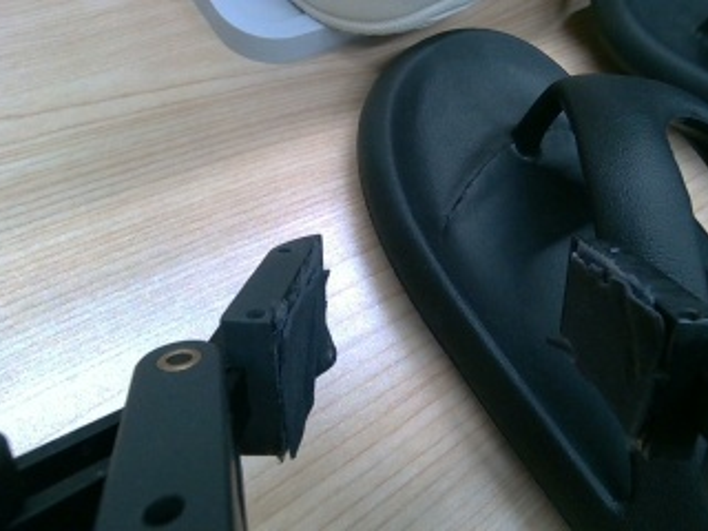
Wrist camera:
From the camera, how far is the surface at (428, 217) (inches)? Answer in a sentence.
From the lens, the surface at (428, 217) is about 6.1 in away.
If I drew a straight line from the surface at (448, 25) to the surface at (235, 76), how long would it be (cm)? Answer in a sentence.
The distance separating the surface at (448, 25) and the surface at (235, 76) is roughly 10.1 cm.
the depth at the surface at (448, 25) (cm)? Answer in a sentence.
The surface at (448, 25) appears at a camera distance of 21.8 cm.
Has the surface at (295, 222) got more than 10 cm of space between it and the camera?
Yes
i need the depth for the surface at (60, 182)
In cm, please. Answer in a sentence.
From the viewpoint of this photo, the surface at (60, 182) is 15.8 cm away.
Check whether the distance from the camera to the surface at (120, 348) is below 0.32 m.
Yes
